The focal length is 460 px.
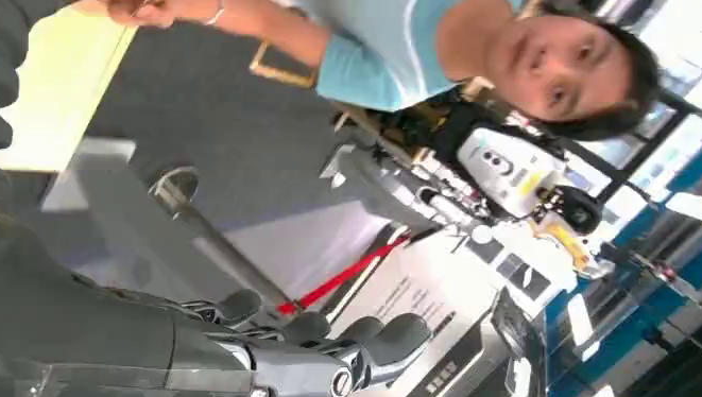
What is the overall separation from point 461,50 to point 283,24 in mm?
288

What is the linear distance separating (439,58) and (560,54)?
18.3 cm

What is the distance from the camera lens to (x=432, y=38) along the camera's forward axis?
0.761m

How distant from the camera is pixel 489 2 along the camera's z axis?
2.422 feet

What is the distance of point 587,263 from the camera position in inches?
72.11

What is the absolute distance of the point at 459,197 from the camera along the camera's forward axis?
1.978 metres

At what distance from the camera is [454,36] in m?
0.749

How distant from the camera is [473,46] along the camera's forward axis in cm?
74.2

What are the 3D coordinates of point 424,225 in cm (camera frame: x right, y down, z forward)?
(50.8, 19.2, 329.0)

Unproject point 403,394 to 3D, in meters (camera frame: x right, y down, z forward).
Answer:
(0.694, 2.666, 6.246)

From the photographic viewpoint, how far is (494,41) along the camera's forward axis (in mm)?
722

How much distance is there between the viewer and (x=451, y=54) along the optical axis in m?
0.763

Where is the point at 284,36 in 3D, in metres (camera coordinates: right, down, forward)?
(-0.110, -0.263, 0.744)

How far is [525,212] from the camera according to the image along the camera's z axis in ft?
6.114
